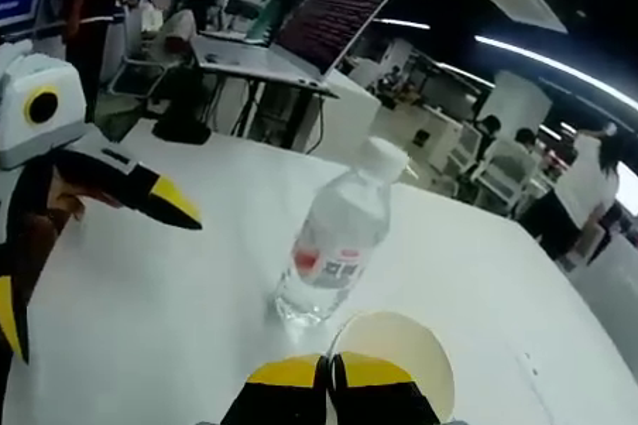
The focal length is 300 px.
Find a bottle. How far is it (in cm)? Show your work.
Pixel: (333, 247)
Edges: (306, 215), (375, 249)
Span in pixels = √((375 − 306)² + (249 − 215)²) = 77 px
True span ≈ 5.5 cm
Depth = focal length × true span / span in pixels = 300 × 5.5 / 77 = 21.4 cm
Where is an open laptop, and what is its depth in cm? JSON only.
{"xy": [333, 26], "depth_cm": 53.9}
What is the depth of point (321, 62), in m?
0.544
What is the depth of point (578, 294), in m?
0.725
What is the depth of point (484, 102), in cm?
389.4
